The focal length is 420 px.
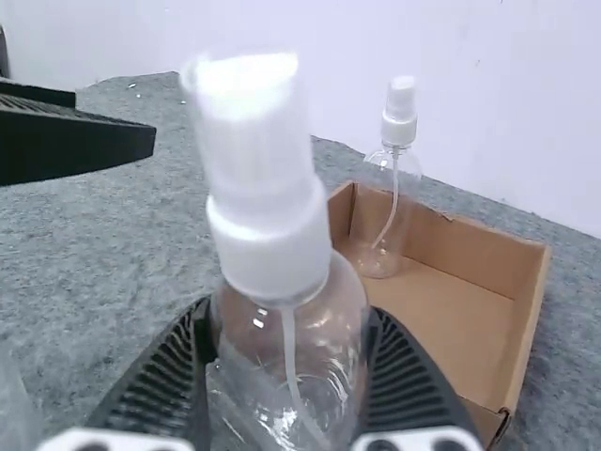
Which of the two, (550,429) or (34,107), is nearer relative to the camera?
(34,107)

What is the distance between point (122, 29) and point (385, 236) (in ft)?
2.235

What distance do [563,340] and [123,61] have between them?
830mm

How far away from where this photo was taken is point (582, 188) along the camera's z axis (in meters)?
0.472

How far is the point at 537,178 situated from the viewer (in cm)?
49.3

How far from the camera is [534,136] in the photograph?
47.5 cm

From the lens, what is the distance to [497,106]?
48.3cm

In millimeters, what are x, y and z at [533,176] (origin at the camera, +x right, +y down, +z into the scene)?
(261, -59, 494)

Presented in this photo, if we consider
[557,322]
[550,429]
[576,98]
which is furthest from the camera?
[576,98]

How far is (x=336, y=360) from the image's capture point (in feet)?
0.369

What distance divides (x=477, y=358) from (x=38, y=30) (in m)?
1.074

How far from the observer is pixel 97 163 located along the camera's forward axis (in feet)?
0.492

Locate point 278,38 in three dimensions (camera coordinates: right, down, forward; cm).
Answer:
(-4.3, -26.6, 60.0)

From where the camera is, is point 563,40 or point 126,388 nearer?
point 126,388

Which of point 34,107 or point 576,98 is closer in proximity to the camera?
point 34,107

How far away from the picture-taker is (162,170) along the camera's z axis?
467 millimetres

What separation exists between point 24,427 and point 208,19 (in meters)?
0.599

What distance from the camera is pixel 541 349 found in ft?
1.081

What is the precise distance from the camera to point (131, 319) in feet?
0.994

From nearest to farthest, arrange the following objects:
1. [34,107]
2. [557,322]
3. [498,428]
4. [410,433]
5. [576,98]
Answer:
1. [410,433]
2. [34,107]
3. [498,428]
4. [557,322]
5. [576,98]

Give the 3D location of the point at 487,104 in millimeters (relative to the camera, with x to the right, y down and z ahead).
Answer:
(205, -140, 488)

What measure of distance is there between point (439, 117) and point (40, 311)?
460 millimetres

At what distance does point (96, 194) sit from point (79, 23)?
59.9 cm
